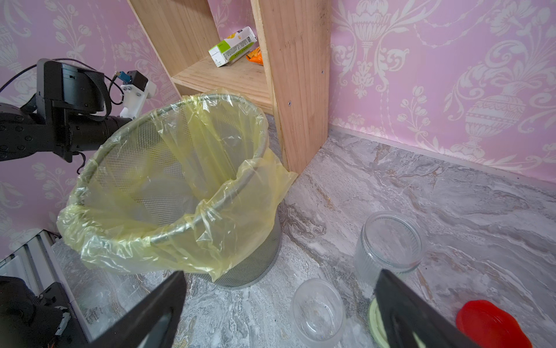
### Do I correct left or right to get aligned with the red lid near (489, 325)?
Right, judging by the image.

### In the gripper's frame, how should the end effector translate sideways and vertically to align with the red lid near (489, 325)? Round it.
Move 12 inches right and 9 inches down.

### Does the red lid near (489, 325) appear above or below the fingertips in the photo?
The red lid near (489, 325) appears below the fingertips in the photo.

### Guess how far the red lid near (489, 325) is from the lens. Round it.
Roughly 11 inches from the viewpoint.

